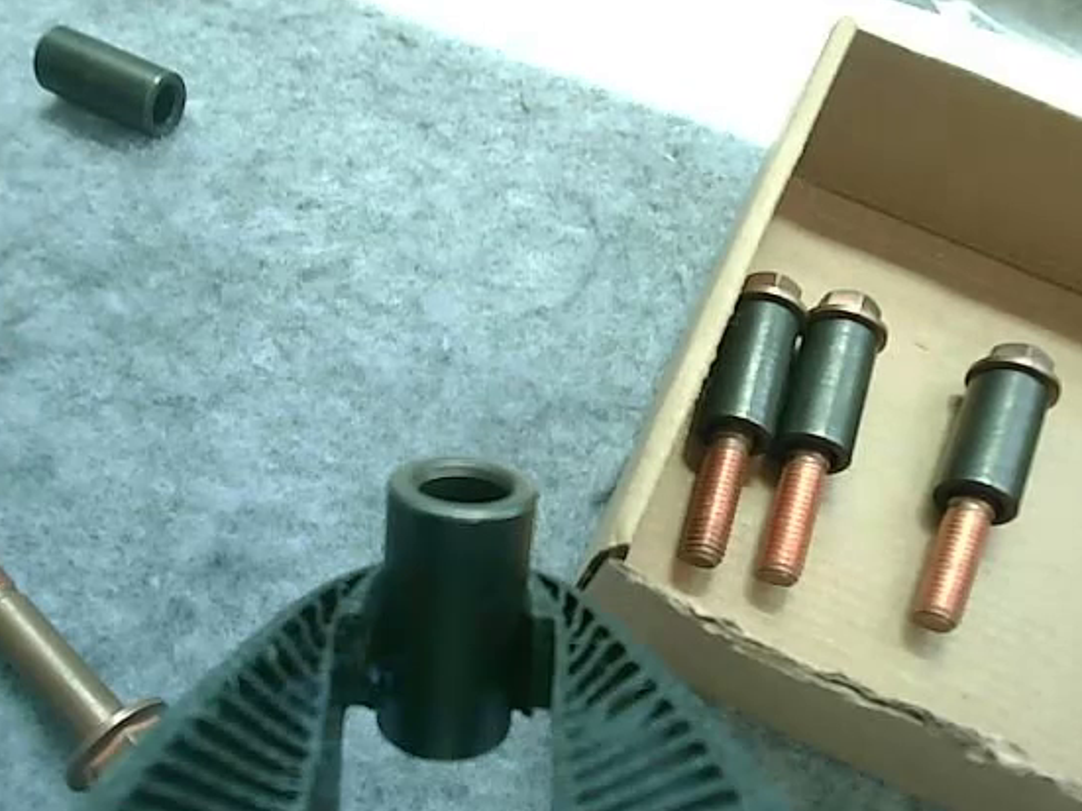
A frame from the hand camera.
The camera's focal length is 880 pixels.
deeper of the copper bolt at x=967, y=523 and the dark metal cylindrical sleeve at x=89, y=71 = The dark metal cylindrical sleeve.
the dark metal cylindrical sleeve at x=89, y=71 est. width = 0.017 metres.
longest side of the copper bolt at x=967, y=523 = 0.032 metres.
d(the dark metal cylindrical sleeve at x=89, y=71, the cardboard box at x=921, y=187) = 0.222 metres.
